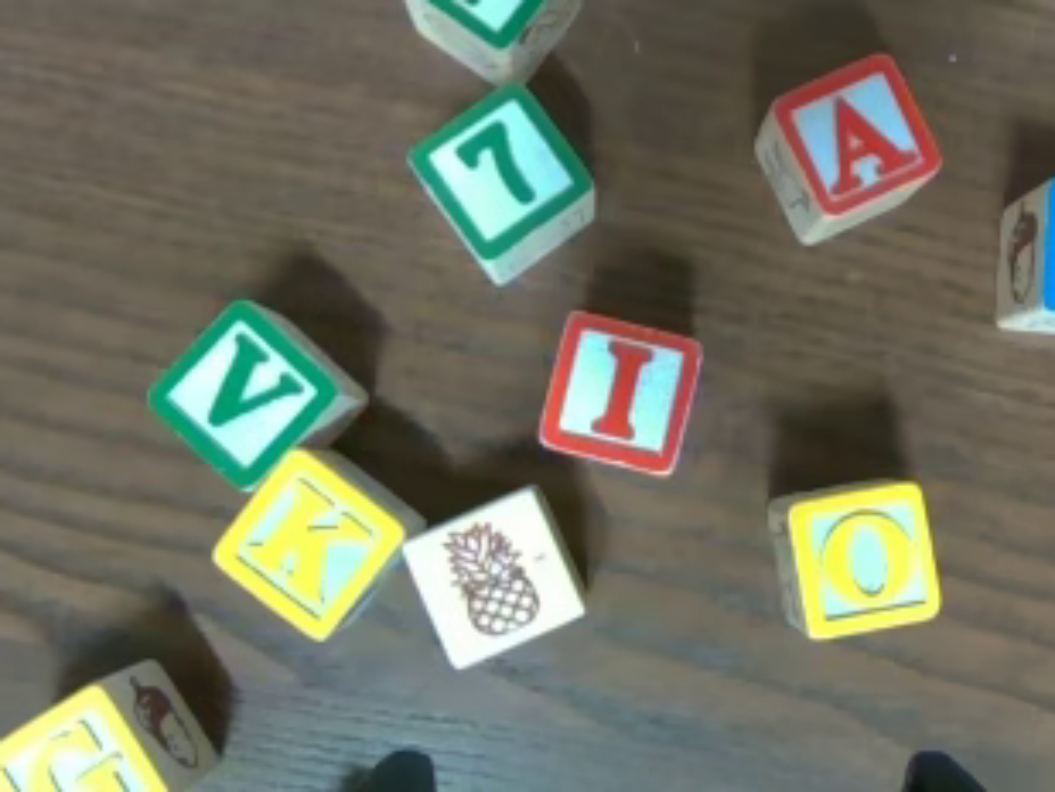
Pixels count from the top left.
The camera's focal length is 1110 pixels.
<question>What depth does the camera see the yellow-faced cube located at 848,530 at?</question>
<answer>~238 millimetres</answer>
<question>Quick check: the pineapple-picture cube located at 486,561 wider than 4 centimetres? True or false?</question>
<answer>false</answer>
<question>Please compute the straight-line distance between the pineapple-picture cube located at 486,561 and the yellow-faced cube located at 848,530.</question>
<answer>~77 millimetres</answer>
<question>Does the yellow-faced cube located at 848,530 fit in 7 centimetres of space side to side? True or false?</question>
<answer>true</answer>
